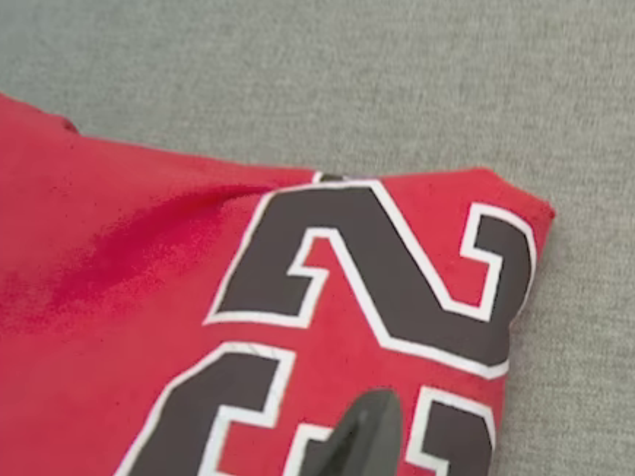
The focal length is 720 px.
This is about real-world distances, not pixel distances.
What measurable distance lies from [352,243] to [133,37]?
0.16 m

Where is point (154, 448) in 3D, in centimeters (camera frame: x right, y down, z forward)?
(-3.4, 4.5, 16.2)

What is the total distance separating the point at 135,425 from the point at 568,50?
0.512ft

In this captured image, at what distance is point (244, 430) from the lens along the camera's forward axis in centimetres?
15.6

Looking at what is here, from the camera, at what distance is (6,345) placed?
20.5 cm

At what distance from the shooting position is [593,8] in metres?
0.22

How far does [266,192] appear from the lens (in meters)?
0.21

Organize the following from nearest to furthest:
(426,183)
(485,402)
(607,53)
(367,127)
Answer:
(485,402), (426,183), (607,53), (367,127)

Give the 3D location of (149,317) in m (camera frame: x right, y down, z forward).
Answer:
(-0.040, 0.020, 0.193)

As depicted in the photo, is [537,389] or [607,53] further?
[607,53]

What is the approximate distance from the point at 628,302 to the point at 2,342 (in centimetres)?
16.0

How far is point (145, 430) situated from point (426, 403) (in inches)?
2.41

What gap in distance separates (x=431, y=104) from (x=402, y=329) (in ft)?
0.29

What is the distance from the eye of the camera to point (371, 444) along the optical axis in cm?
9.3

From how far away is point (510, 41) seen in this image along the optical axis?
0.22m

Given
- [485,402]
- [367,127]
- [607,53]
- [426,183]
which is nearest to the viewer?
[485,402]

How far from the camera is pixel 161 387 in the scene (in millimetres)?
172

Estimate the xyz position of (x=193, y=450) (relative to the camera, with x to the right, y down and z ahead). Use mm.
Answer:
(-26, 45, 158)

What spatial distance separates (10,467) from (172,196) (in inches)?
2.97

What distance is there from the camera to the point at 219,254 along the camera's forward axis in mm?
196

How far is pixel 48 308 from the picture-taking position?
20.8 cm

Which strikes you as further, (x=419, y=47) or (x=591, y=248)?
(x=419, y=47)

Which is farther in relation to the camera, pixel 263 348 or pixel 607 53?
pixel 607 53
